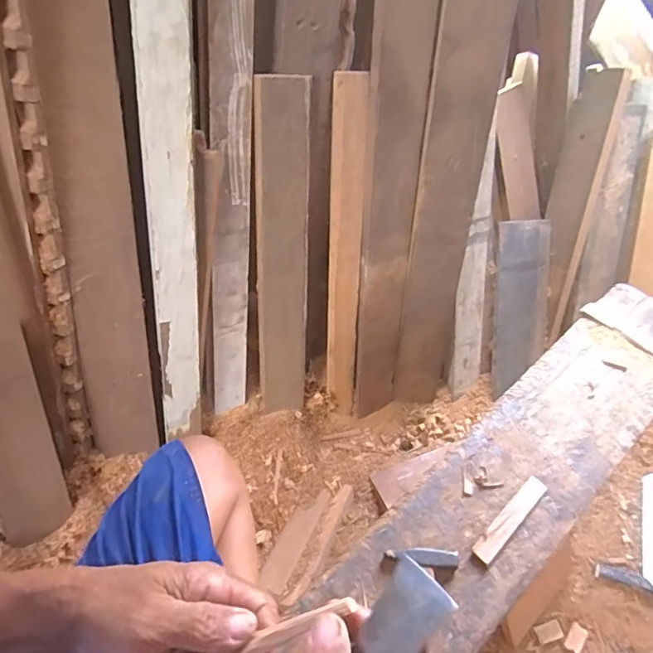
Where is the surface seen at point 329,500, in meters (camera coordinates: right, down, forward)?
(0.006, 0.383, 1.075)

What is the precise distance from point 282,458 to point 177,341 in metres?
0.405

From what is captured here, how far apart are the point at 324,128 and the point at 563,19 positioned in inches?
27.18

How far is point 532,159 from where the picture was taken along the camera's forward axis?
1.254m

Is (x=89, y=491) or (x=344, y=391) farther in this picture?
(x=344, y=391)

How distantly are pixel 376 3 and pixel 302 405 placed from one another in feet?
2.781

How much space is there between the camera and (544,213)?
129.0 cm

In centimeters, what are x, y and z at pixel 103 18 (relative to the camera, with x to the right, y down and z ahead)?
(-28.1, -38.9, 61.7)

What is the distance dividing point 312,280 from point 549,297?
623mm

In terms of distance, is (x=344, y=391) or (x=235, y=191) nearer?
(x=235, y=191)

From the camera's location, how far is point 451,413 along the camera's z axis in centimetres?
133.3

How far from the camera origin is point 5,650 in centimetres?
30.4

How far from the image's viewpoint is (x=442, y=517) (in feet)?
2.175

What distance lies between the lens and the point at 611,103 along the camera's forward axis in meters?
1.114

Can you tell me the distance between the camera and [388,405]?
4.317 ft

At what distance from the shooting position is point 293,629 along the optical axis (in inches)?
10.96

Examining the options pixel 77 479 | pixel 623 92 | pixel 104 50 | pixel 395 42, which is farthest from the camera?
pixel 623 92

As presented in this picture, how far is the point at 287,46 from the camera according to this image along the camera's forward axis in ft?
2.740

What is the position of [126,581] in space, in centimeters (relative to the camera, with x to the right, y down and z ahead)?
(-12.1, 15.4, 29.5)

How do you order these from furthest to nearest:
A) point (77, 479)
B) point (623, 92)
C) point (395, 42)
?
point (623, 92) → point (77, 479) → point (395, 42)

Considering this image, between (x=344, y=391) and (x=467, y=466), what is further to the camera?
(x=344, y=391)

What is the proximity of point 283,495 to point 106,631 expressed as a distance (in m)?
0.844

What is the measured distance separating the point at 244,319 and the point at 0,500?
52.3 centimetres
